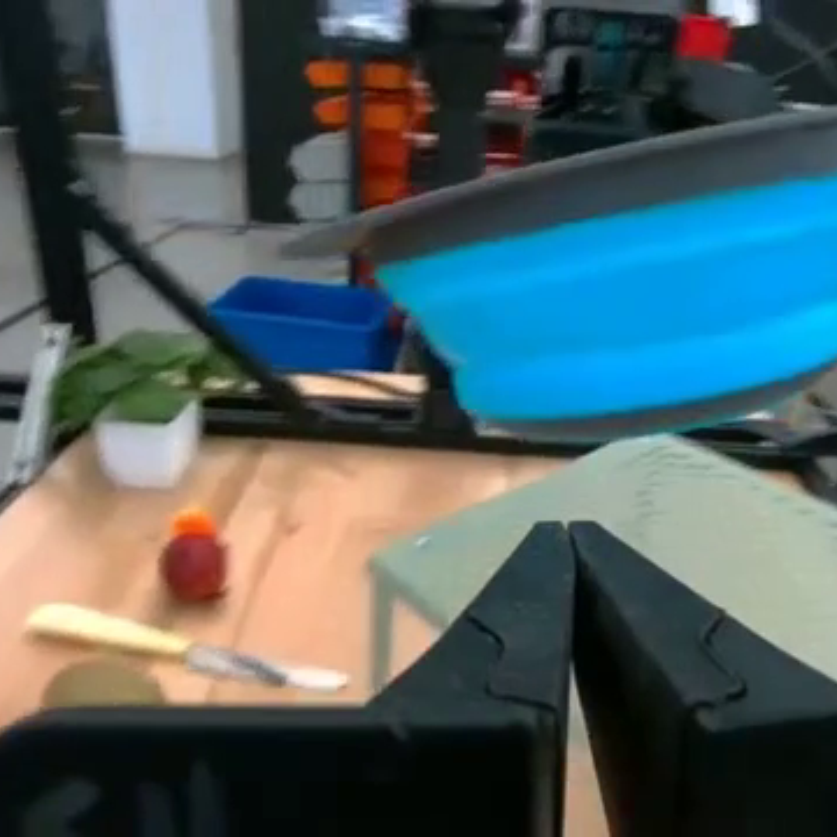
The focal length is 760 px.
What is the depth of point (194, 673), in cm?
47.6
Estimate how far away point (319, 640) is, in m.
0.513
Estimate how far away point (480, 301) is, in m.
0.222
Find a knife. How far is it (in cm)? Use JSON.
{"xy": [75, 624], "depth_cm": 48.8}
